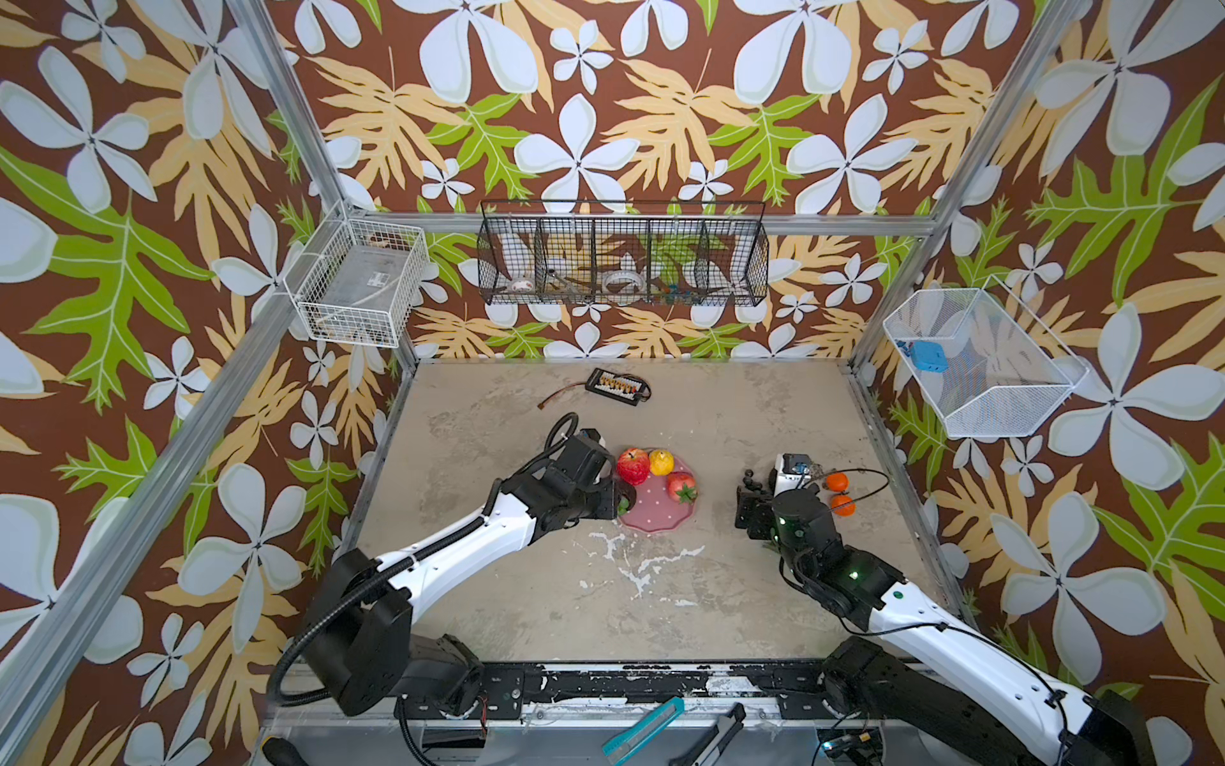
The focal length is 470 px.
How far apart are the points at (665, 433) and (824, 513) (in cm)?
52.6
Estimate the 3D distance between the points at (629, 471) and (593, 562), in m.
0.19
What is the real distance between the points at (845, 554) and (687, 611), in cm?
33.0
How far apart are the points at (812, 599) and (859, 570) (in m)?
0.07
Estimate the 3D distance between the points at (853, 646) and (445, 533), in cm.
60.5
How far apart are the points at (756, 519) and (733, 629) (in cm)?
24.1
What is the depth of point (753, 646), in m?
0.81
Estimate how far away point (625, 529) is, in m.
0.93
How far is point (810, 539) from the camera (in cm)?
59.5
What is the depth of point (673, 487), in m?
0.94
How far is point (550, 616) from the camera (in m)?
0.84
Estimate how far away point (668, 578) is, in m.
0.88
